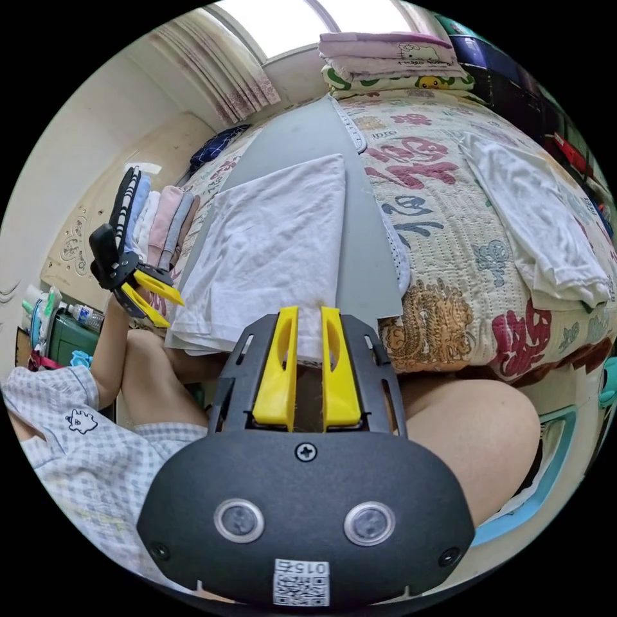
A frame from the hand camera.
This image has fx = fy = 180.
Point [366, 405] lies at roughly 62 millimeters from the camera.
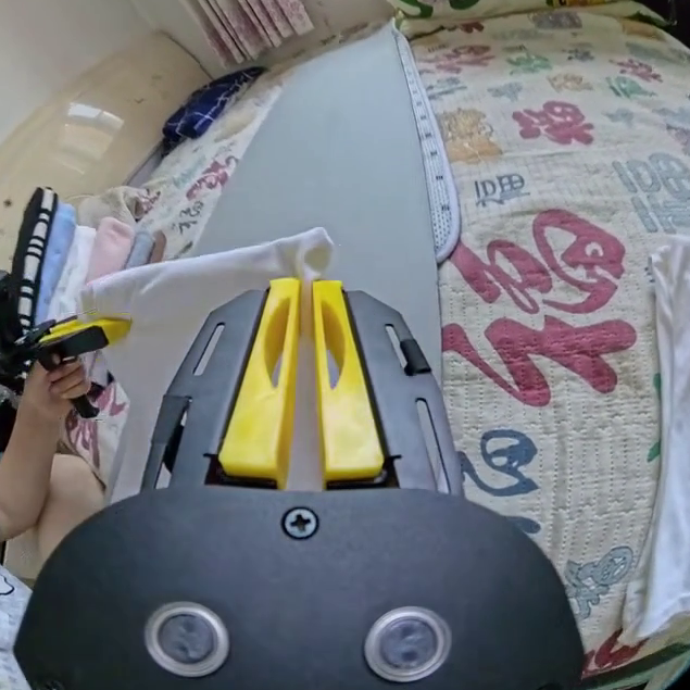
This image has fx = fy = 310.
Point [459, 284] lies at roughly 321 millimeters from the camera.
